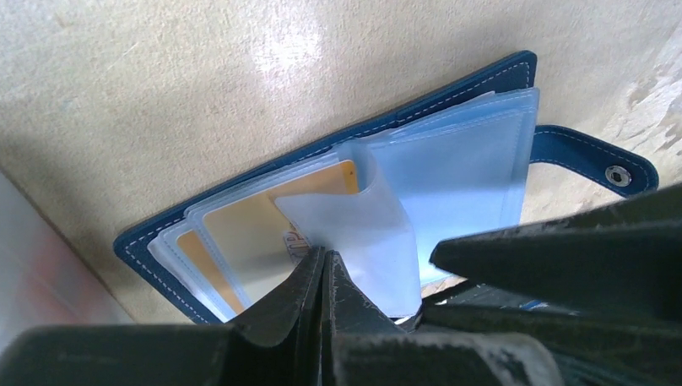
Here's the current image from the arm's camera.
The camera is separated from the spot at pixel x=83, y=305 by 11.0 cm.
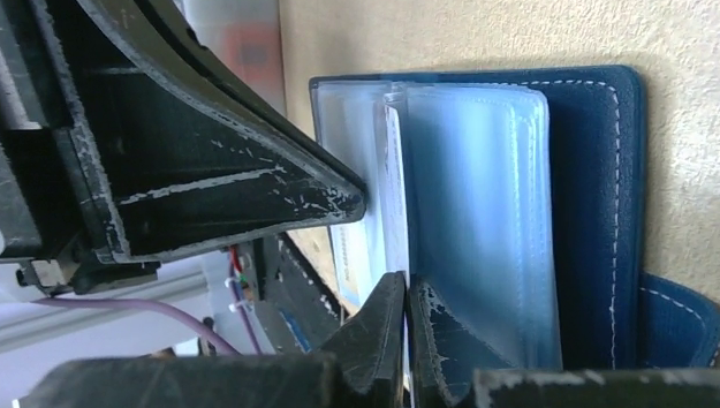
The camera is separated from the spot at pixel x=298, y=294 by 33.4 cm.
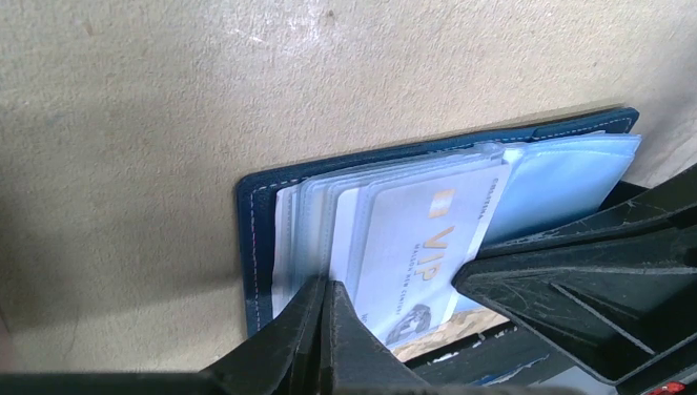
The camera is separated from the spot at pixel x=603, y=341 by 18.4 cm.
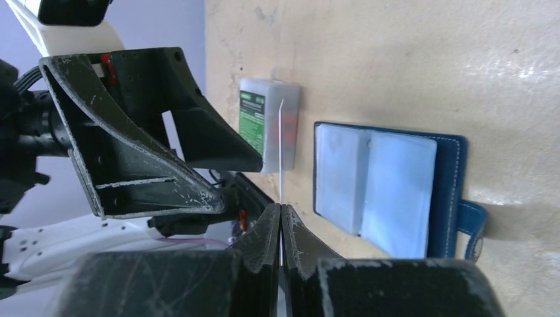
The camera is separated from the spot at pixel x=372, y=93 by 23.9 cm.
